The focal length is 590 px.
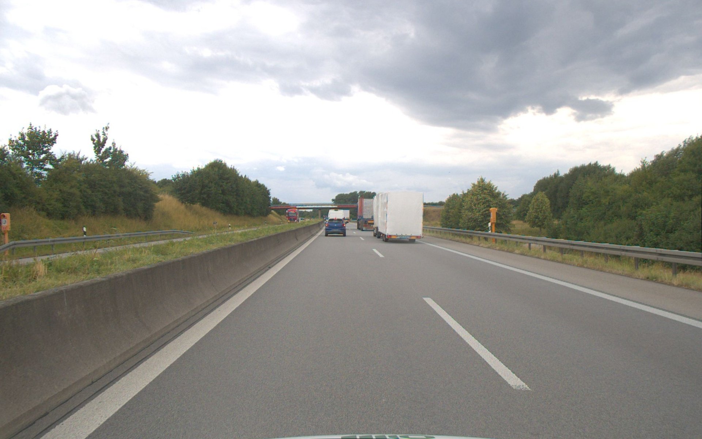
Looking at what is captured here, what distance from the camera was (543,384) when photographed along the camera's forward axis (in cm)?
559

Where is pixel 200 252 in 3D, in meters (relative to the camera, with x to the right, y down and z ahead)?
(-2.98, 0.67, 11.29)

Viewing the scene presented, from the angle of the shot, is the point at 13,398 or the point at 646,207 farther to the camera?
the point at 646,207

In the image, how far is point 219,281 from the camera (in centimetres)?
1146

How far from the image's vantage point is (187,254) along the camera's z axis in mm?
11186

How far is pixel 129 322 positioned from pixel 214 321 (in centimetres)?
194

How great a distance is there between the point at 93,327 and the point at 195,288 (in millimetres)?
3902

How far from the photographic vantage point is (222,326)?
8328mm

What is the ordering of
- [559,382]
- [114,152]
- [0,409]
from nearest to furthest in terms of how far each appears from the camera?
[0,409] < [559,382] < [114,152]

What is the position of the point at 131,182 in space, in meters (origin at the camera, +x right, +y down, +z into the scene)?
(-24.06, -3.41, 63.13)

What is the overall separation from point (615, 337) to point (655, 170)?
207ft

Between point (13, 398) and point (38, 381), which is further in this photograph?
point (38, 381)

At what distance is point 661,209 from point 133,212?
49.7m

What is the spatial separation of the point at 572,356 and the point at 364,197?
62.0m

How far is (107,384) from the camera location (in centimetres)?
541

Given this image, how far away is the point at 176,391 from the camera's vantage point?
204 inches

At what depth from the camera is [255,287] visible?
12932 mm

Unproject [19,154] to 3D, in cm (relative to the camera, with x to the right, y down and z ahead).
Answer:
(-2644, -456, 4631)

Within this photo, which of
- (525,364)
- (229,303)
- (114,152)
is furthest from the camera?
(114,152)

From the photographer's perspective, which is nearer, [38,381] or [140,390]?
[38,381]

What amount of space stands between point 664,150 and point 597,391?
68.1 meters

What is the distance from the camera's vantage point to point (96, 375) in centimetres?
544

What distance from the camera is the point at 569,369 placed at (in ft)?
19.9
